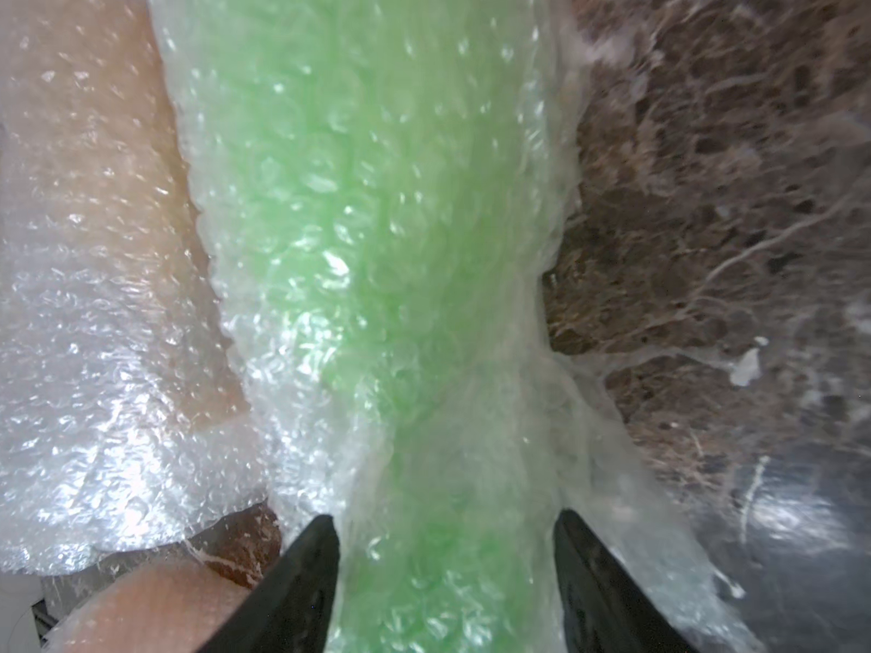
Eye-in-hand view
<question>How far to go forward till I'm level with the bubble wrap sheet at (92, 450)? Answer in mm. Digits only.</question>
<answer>49</answer>
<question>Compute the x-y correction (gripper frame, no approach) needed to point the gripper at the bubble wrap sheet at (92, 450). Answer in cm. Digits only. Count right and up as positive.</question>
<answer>[-14.5, -2.2]</answer>
